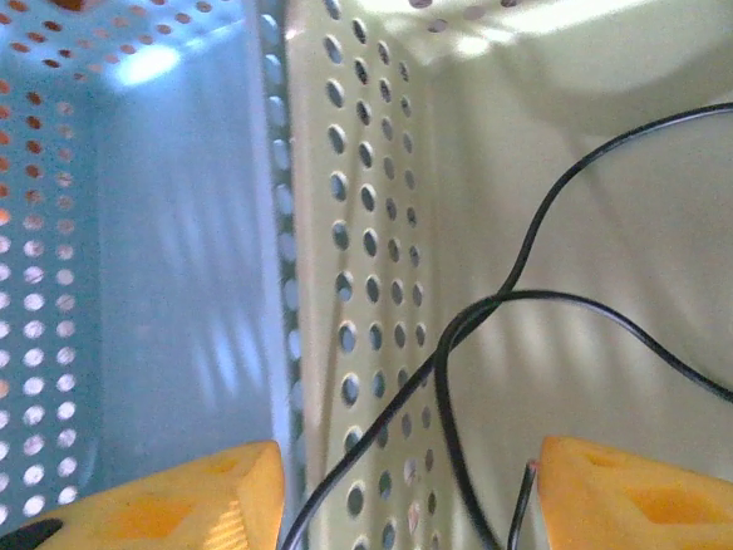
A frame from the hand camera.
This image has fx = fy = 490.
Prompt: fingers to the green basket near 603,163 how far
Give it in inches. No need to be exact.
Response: roughly 5 inches

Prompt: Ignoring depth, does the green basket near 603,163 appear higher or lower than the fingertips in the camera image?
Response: higher

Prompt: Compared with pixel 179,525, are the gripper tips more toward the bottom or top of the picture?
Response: top

